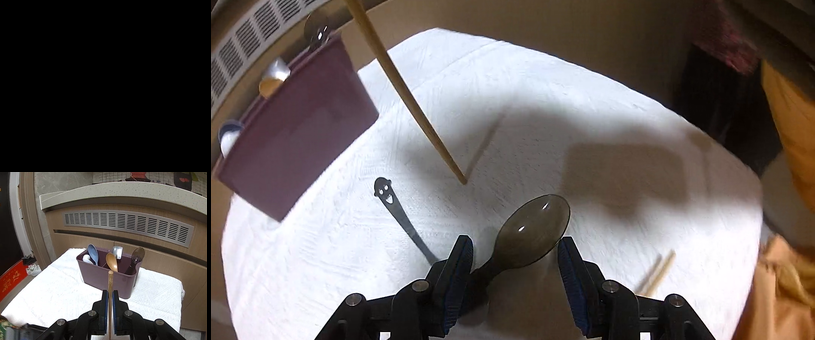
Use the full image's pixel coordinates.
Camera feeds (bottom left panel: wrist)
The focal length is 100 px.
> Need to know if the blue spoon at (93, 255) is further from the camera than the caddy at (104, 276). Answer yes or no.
Yes
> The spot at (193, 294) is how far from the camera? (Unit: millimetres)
That's 295 mm.
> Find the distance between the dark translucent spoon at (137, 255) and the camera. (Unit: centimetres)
Looks like 26.5 cm.
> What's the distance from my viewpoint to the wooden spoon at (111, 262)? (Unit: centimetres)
It's roughly 29.0 cm from the lens.
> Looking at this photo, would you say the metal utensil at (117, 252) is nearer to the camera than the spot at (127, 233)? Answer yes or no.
Yes
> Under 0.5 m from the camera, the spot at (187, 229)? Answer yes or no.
Yes
